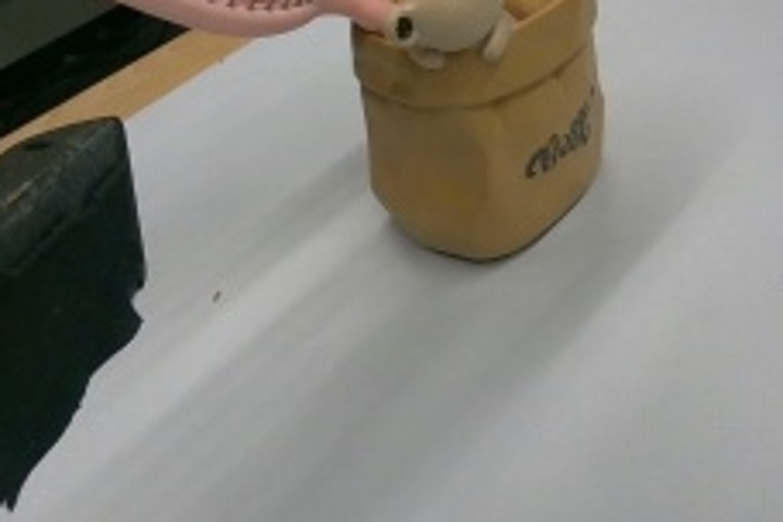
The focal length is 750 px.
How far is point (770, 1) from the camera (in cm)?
33.6
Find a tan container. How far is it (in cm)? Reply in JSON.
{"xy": [485, 128], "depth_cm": 21.5}
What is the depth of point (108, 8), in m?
1.67
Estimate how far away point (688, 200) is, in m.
0.25
